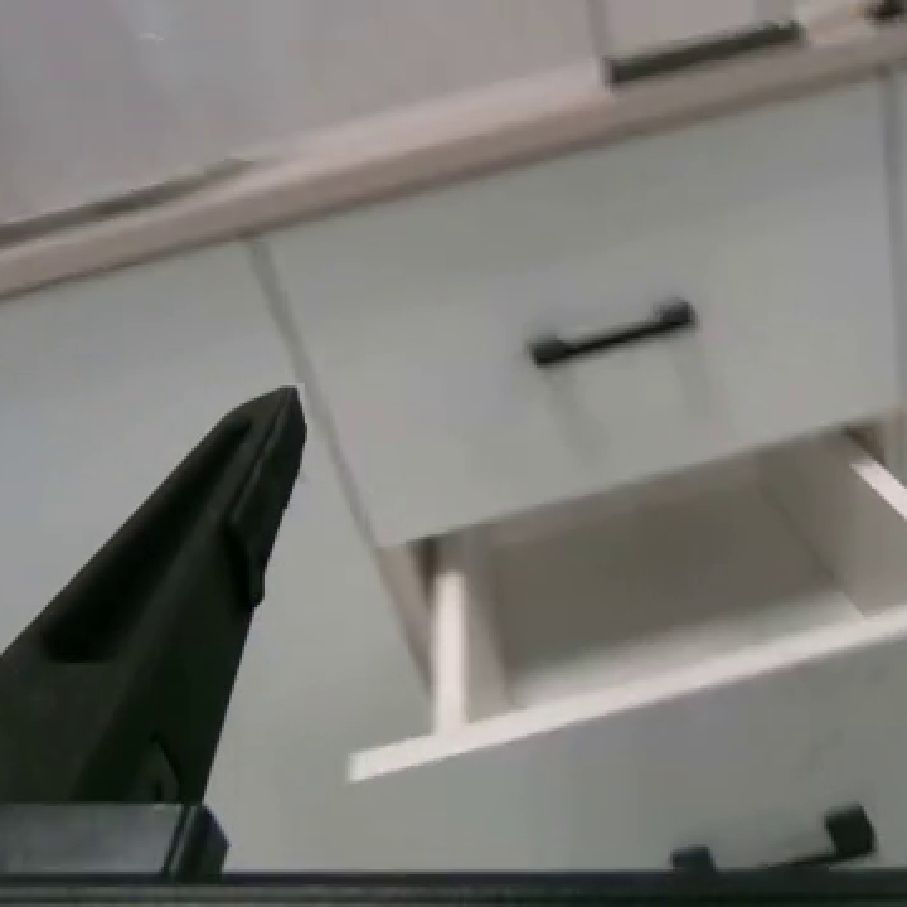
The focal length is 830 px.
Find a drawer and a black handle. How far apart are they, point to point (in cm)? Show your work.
Drawer: at (721, 215), depth ≈ 50.0 cm
Black handle: at (553, 351), depth ≈ 50.4 cm
Gap in the image plane ≈ 13.1 cm
Depth gap = 50.4 - 50.0 = 0.4 cm
Total distance = √(gap in the image plane² + depth gap²) = √(13.1² + 0.4²) = 13.1 cm
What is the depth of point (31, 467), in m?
0.51
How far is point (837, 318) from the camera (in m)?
0.54
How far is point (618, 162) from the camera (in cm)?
47.6
